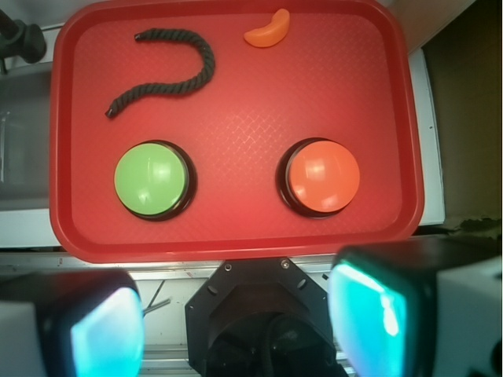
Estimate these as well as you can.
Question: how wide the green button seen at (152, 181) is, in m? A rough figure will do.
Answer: 0.07 m

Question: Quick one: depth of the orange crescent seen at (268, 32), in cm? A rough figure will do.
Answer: 28 cm

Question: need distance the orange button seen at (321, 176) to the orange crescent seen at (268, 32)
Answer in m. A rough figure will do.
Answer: 0.17 m

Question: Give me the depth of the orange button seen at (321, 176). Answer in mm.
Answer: 254 mm

